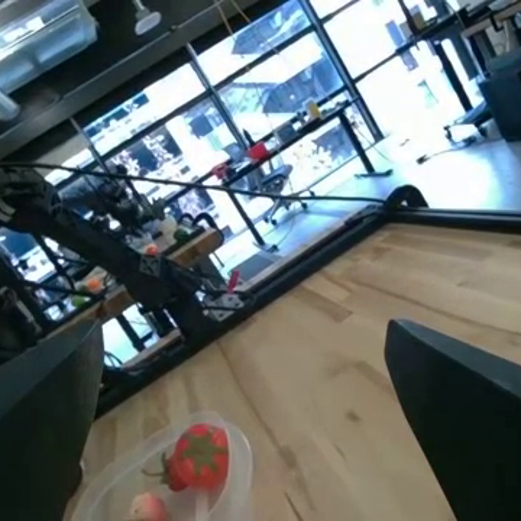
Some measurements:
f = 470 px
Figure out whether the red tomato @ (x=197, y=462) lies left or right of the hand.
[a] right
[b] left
b

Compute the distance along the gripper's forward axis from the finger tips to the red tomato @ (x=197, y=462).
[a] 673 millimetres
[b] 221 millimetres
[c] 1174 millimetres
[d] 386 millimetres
b

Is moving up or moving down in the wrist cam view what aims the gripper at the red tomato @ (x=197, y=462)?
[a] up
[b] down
b

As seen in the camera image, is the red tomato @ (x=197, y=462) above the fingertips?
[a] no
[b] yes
a

